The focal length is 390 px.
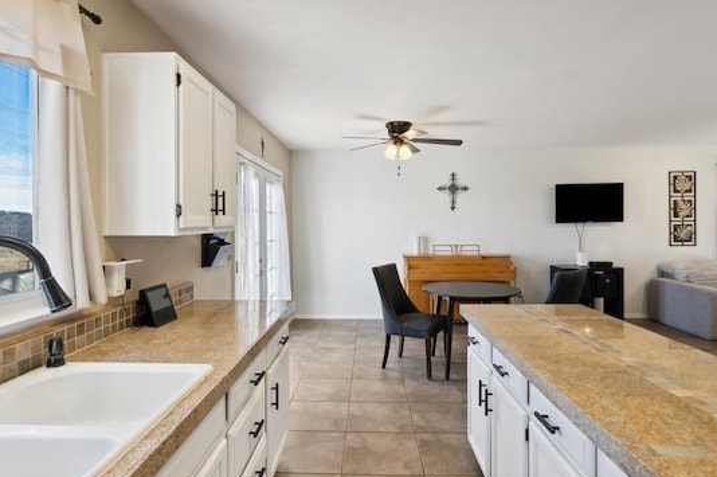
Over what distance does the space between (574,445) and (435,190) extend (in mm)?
4559

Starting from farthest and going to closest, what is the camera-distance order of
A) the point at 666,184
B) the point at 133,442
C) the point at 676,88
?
1. the point at 666,184
2. the point at 676,88
3. the point at 133,442

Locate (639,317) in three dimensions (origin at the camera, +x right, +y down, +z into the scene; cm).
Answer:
(392, 110, 531)

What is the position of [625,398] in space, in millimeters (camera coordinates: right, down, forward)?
(719, 431, 1025)

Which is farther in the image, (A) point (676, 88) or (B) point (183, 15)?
(A) point (676, 88)

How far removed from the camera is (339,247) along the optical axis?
18.1ft

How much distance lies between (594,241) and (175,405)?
18.9 feet

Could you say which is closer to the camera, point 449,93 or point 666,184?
point 449,93

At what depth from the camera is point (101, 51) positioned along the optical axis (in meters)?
1.65

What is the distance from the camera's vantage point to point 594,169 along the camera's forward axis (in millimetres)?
5313

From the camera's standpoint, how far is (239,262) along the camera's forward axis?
342cm

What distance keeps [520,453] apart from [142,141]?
195 centimetres

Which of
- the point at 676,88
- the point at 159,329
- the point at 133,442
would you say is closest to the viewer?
the point at 133,442

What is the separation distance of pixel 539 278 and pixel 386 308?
2.93 metres

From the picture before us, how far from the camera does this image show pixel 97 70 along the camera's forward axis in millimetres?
1616

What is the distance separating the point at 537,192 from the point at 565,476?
4.89 meters

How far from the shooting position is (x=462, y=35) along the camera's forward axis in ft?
7.16

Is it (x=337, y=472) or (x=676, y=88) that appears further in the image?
(x=676, y=88)

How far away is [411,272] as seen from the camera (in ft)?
16.2

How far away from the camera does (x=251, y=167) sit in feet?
12.2

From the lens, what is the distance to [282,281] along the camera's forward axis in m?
4.84

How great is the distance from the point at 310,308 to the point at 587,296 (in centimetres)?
370

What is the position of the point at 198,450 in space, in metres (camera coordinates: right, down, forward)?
(-0.43, 0.57, 1.03)
